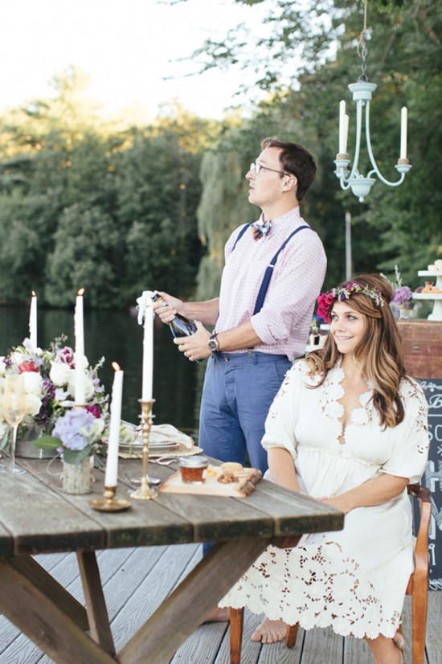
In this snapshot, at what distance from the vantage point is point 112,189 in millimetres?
30125

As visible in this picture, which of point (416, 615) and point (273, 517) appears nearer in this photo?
point (273, 517)

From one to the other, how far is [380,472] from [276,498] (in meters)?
0.65

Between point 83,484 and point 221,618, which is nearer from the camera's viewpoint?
point 83,484

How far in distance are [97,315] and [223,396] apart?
939 inches

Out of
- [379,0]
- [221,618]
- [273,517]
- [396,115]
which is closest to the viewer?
[273,517]

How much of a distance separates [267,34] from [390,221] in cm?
536

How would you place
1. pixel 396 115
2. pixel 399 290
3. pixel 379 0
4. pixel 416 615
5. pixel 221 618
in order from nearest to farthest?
pixel 416 615
pixel 221 618
pixel 399 290
pixel 379 0
pixel 396 115

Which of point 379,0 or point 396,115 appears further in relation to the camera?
point 396,115

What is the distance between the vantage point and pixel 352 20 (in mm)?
9227

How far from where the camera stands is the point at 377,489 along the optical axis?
6.72 feet

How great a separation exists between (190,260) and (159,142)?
5.06m

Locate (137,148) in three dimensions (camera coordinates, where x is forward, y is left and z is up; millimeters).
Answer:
(29891, 3429, 7569)

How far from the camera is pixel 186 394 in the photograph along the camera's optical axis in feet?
32.2

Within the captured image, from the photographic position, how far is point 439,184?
10.5 m

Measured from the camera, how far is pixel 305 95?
10570 mm

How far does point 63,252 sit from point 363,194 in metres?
25.1

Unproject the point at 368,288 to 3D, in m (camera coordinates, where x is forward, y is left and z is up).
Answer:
(2.19, -0.45, 0.13)

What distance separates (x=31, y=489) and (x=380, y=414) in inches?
40.2

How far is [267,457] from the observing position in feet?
7.99

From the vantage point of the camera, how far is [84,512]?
1.39 m

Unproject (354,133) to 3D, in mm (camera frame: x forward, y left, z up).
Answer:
(10812, -1995, 2966)

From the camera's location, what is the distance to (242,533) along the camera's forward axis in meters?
1.39
